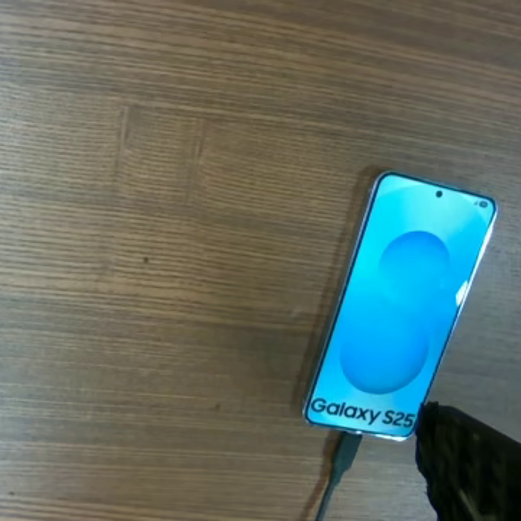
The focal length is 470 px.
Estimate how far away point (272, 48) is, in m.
0.224
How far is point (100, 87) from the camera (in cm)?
22.0
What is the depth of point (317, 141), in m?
0.237
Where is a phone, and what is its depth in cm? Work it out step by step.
Location: (427, 226)
Edge pixels: (360, 431), (440, 184)
Apparent span = sqrt((440 - 360)^2 + (431 - 184)^2) = 260 px
Physical span ≈ 14.4 cm
Distance from the camera = focal length * physical span / apparent span = 470 * 14.4 / 260 = 26.0 cm
